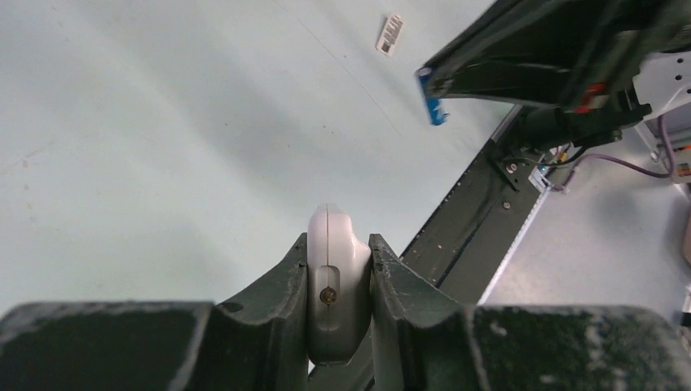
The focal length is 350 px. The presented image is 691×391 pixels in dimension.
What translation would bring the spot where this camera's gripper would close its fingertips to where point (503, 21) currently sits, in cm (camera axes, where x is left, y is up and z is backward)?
(-8.5, 11.3, -3.7)

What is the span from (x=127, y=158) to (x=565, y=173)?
595 mm

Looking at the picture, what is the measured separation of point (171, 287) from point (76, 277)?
2.82 inches

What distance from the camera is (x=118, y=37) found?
32.6 centimetres

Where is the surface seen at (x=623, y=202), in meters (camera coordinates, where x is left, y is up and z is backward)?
(-0.489, -0.011, -0.615)

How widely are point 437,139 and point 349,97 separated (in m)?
0.133

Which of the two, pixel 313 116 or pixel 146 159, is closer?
pixel 146 159

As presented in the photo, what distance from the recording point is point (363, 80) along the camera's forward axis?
0.431 metres

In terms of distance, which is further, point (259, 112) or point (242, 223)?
point (259, 112)

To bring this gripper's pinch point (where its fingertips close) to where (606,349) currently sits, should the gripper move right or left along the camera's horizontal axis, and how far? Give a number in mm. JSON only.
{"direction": "right", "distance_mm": 25}

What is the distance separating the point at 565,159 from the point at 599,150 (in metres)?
0.111

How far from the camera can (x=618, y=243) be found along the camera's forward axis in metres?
0.587

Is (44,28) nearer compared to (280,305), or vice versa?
(280,305)

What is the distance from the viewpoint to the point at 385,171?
422 millimetres

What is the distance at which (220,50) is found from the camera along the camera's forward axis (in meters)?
0.364

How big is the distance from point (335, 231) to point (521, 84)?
0.547 feet

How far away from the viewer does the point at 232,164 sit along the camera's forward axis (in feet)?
1.146

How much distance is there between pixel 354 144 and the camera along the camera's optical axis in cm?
41.1

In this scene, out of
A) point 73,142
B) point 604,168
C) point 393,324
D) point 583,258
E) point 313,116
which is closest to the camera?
point 393,324

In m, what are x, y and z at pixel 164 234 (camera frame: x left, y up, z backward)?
(0.166, -0.034, -0.314)

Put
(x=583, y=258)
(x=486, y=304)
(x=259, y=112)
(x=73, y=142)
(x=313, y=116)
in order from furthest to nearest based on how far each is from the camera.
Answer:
(x=583, y=258) > (x=486, y=304) > (x=313, y=116) > (x=259, y=112) > (x=73, y=142)

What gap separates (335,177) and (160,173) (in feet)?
0.572

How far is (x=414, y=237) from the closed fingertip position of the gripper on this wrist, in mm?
290

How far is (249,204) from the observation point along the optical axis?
0.350 meters

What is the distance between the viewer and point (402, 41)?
468mm

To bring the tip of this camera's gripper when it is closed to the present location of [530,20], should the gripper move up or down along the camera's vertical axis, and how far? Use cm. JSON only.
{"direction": "up", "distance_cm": 10.9}

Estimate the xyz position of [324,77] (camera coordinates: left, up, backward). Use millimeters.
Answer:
(27, 138, -410)
